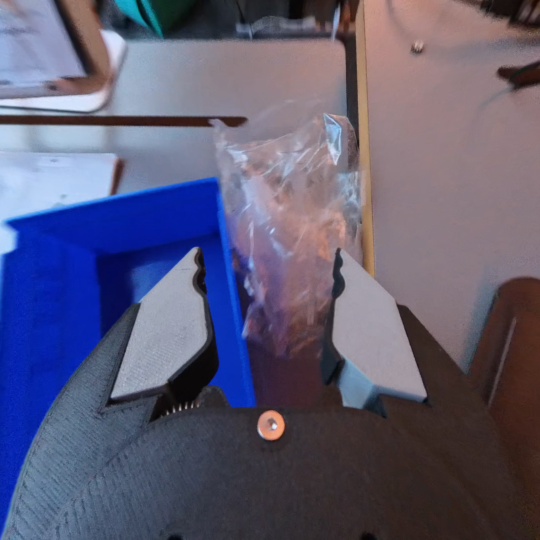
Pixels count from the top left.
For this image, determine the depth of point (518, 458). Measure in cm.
Approximately 18.2 centimetres.
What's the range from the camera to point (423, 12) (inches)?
Roughly 11.7 inches from the viewpoint.
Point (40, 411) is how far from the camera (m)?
It's 0.213 metres away.
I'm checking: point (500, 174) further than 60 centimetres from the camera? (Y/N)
N
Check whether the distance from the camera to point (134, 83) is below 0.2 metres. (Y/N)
N
